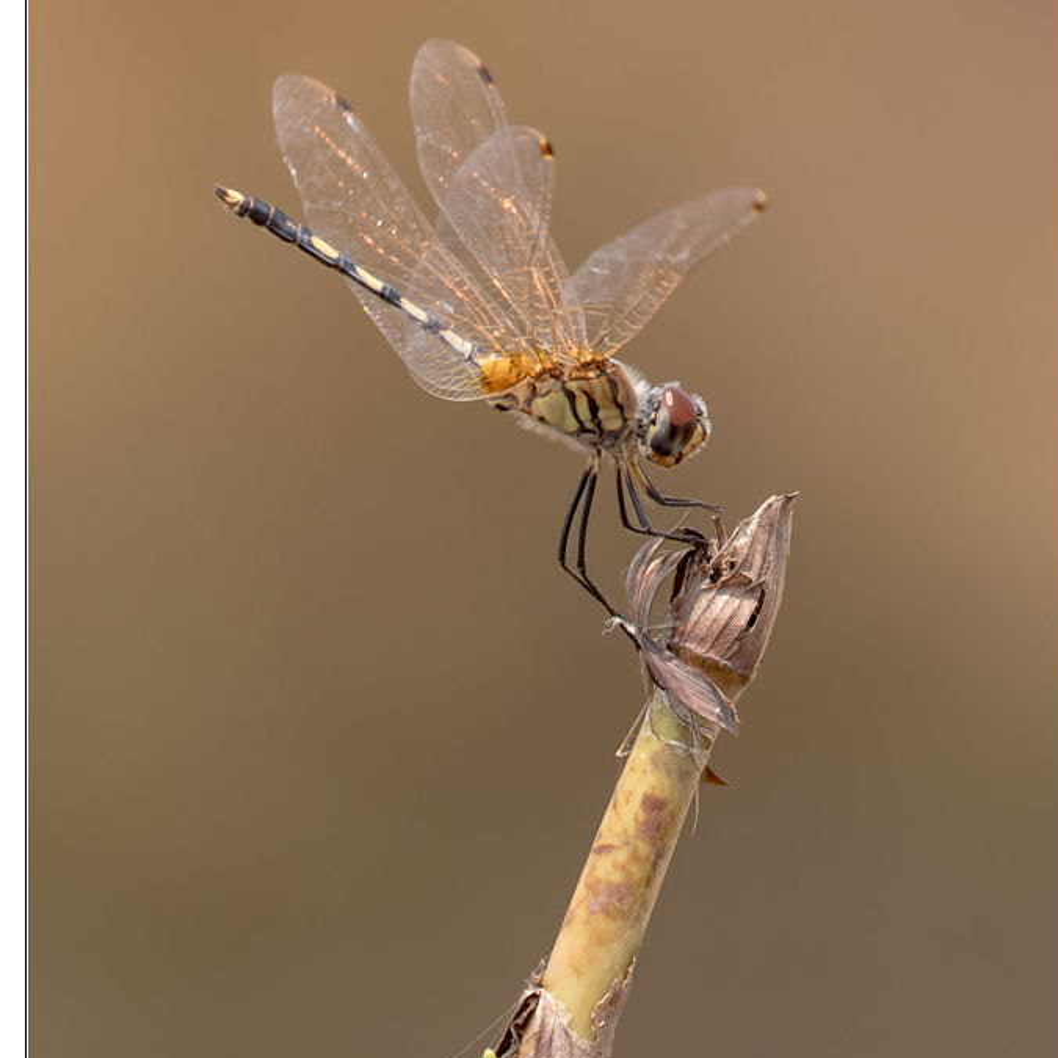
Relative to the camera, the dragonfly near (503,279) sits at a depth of 164 millimeters.
